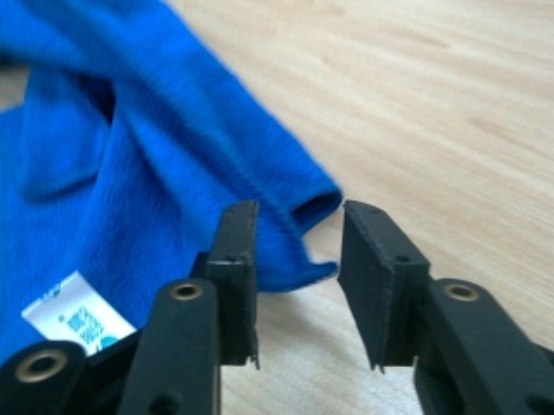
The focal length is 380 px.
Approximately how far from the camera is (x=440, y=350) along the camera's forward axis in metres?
0.062

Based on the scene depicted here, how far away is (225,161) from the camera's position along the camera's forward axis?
164 mm

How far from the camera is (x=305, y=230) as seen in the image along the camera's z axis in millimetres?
160

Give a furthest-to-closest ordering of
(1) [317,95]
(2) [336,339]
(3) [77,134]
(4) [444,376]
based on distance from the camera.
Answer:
(1) [317,95] → (3) [77,134] → (2) [336,339] → (4) [444,376]

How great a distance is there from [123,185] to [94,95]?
68 mm

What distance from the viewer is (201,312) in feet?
0.205

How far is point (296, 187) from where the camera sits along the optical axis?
0.540 feet

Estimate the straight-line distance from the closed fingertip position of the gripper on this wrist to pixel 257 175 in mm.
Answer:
62

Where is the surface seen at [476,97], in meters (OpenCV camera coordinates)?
(0.106, -0.059, 0.202)

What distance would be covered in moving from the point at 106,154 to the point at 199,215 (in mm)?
57

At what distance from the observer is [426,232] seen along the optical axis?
15.8 centimetres

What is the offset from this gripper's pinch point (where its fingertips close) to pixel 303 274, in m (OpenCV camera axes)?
(0.003, 0.017, 0.018)

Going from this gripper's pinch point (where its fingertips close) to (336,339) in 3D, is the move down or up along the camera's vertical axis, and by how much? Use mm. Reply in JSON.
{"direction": "down", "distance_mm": 41}

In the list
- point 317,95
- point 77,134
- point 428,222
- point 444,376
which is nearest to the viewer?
point 444,376

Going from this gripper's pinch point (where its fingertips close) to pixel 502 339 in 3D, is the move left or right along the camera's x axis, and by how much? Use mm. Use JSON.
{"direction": "right", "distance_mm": 28}

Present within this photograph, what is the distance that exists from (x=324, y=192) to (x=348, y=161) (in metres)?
0.028

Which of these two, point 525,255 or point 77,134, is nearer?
point 525,255

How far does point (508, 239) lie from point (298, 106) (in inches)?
4.64

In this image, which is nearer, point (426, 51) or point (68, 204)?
point (68, 204)

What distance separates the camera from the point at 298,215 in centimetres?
16.3

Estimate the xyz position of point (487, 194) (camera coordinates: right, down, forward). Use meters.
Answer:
(0.093, -0.006, 0.168)

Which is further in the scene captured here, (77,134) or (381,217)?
(77,134)

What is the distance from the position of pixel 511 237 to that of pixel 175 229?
140 mm

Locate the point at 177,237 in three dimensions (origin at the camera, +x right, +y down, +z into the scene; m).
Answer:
(-0.042, 0.013, 0.159)

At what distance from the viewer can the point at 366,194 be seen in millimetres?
171

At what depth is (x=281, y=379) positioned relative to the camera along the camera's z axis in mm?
129

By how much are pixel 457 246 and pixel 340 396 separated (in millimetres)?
76
